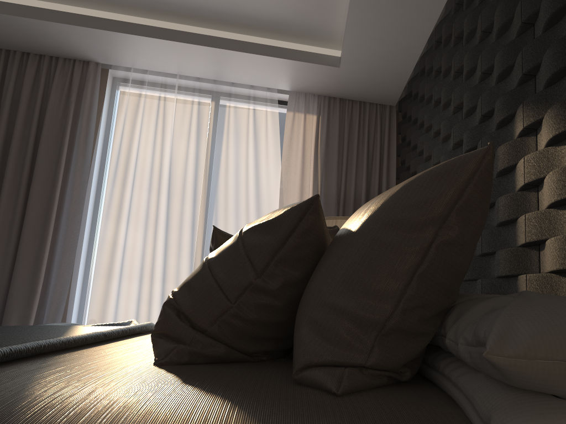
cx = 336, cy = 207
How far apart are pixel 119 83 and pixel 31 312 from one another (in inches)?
71.3

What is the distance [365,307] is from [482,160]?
359 mm

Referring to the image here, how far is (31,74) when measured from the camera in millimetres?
3674

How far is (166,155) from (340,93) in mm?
1525

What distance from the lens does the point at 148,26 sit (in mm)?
3400

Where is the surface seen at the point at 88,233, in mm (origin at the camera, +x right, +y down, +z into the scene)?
(-1851, 195, 3624)

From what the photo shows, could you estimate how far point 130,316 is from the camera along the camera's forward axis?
142 inches

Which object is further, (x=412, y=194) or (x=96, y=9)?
(x=96, y=9)

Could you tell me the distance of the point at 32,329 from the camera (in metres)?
1.58

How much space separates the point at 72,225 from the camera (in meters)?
3.54

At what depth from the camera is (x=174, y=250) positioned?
12.1 feet

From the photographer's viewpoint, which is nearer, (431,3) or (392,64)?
(431,3)

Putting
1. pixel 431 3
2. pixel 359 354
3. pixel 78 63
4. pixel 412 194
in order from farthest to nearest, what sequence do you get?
pixel 78 63 > pixel 431 3 > pixel 412 194 > pixel 359 354

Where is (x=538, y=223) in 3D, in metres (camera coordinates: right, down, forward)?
(0.64, 0.05, 1.55)

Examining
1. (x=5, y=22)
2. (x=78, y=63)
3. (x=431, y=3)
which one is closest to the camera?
(x=431, y=3)

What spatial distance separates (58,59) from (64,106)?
0.38 metres

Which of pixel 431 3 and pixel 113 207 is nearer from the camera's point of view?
pixel 431 3

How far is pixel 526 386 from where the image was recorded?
25.7 inches

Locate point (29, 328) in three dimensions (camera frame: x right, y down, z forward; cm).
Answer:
(-103, 41, 163)

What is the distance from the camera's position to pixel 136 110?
3.85 meters

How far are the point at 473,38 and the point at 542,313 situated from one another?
78.2 inches

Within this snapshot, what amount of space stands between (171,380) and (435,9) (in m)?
2.64

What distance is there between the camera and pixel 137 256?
12.1 feet
